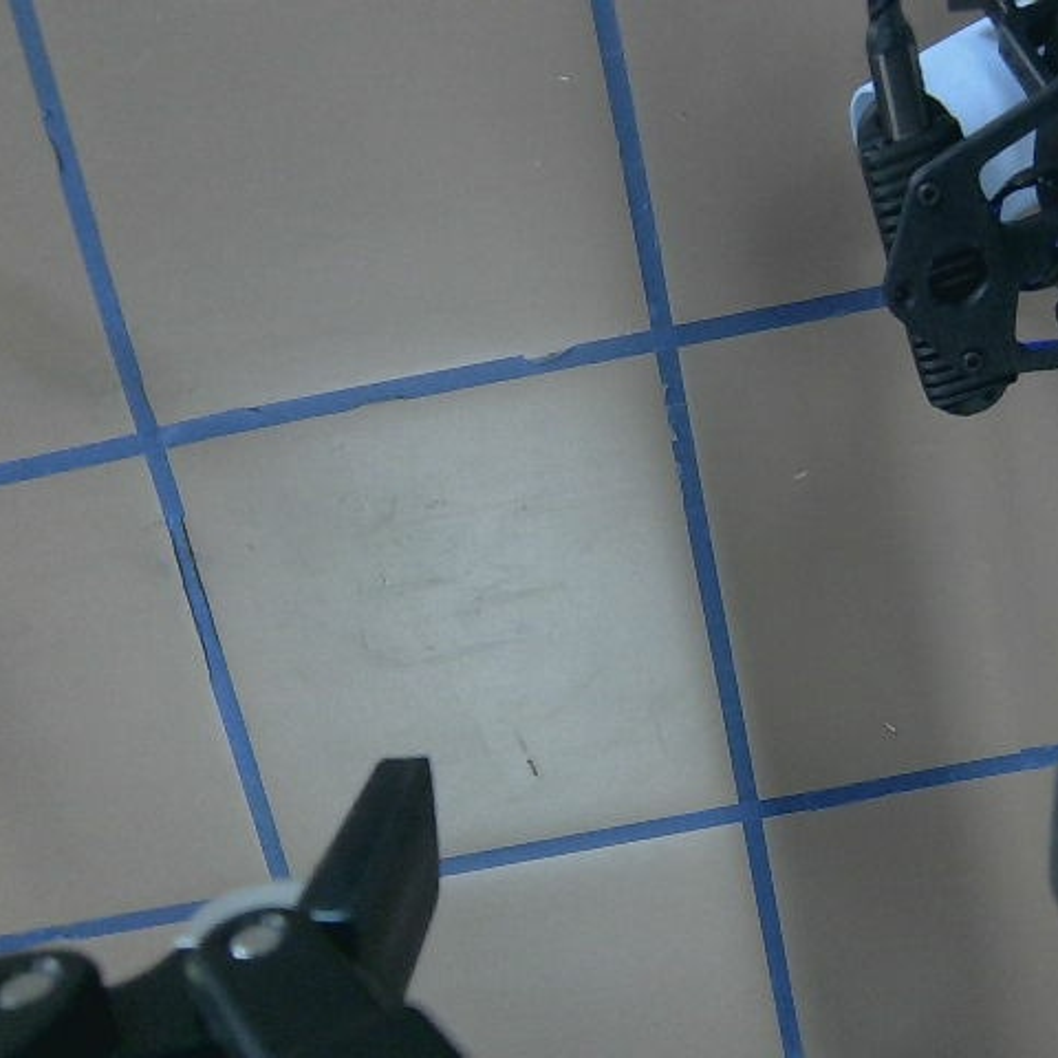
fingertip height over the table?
32.6 cm.
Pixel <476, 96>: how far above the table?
0.0 cm.
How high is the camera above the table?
47.1 cm.
